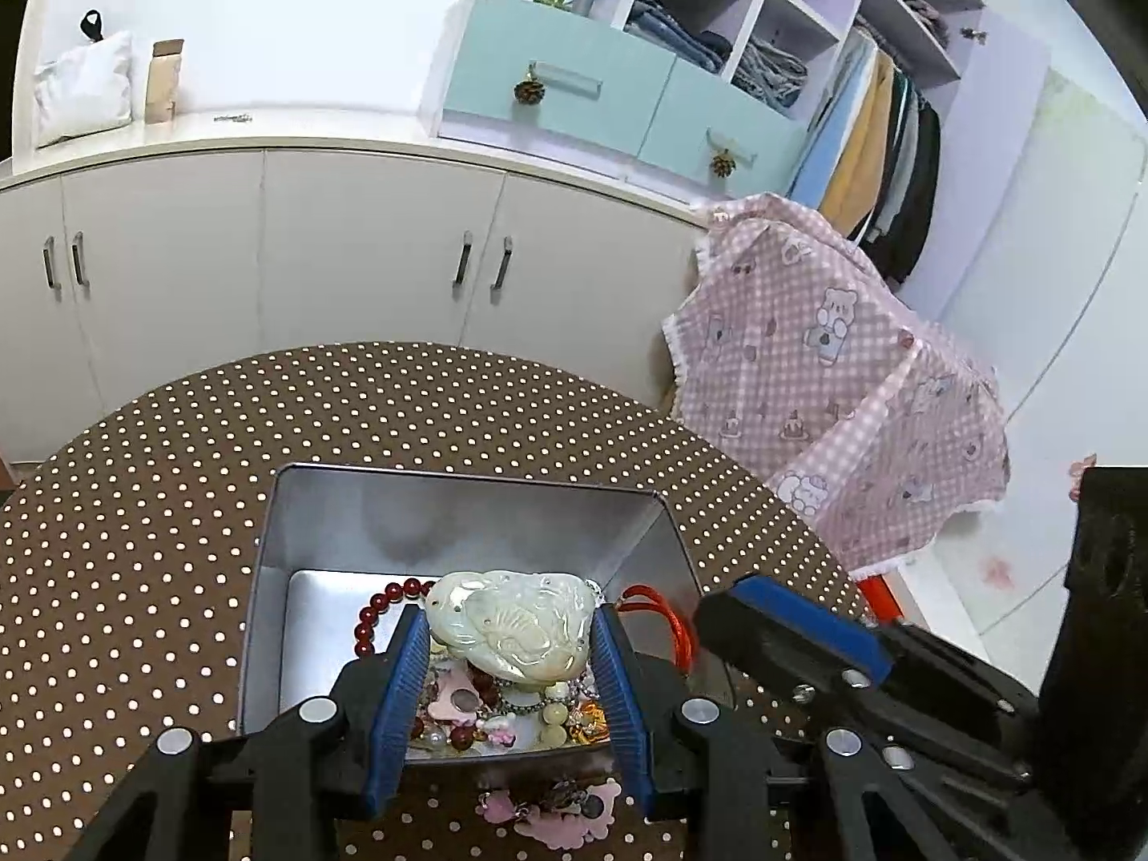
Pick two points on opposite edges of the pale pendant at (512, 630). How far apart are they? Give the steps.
Actual size ≈ 2.8 cm
Opposite edges: (510, 682), (516, 572)
Apparent size = √((516 − 510)² + (682 − 572)²) = 110 px
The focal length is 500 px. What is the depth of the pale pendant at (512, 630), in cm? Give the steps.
Distance from the camera = focal length × actual size / apparent size = 500 × 2.8 / 110 = 12.7 cm
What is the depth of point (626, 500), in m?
0.184
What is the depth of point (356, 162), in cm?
58.0
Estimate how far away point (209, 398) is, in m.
0.241
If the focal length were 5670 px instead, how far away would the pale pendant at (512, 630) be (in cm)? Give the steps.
Distance from the camera = focal length × actual size / apparent size = 5670 × 2.8 / 110 = 144.3 cm
